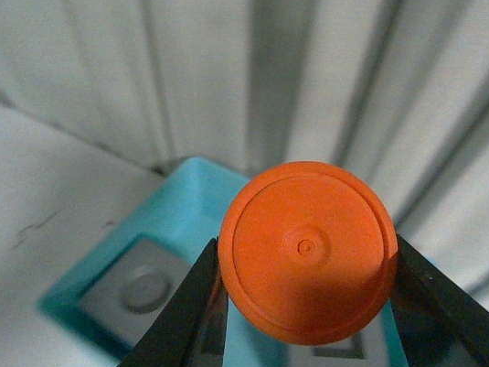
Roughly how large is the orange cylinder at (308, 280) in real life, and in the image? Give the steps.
Actual size ≈ 4.3 cm
Edge pixels: (308, 162), (308, 345)
Apparent size = 345 − 162 = 183 px
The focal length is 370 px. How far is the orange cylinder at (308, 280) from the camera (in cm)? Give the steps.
Depth = focal length × actual size / apparent size = 370 × 4.3 / 183 = 8.7 cm
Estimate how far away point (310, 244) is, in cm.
8.9
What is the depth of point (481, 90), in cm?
27.8
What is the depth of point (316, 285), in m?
0.086
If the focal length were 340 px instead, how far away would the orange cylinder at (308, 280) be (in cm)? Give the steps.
Depth = focal length × actual size / apparent size = 340 × 4.3 / 183 = 8.0 cm
